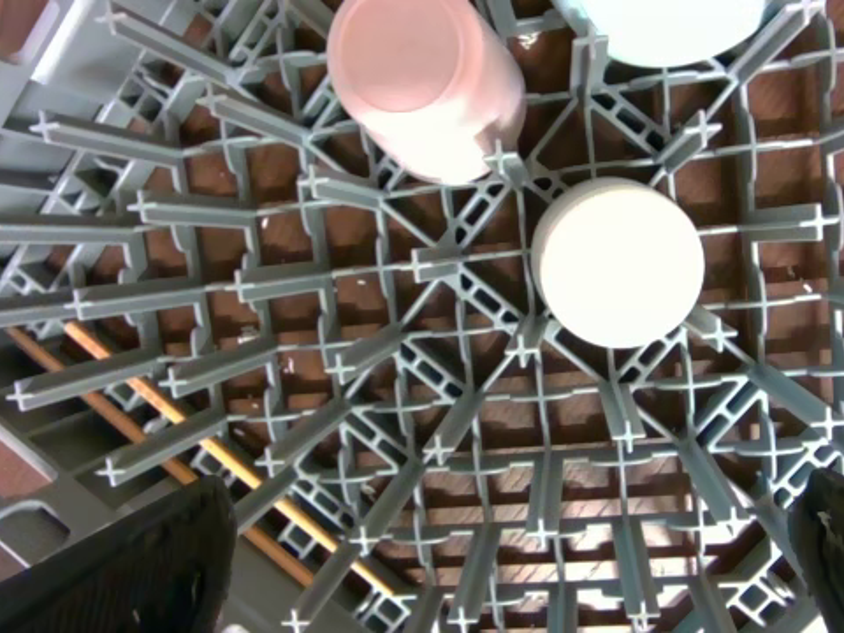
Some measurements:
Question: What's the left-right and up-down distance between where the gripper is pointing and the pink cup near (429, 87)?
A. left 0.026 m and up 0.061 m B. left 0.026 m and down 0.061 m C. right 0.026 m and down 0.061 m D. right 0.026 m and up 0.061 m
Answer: A.

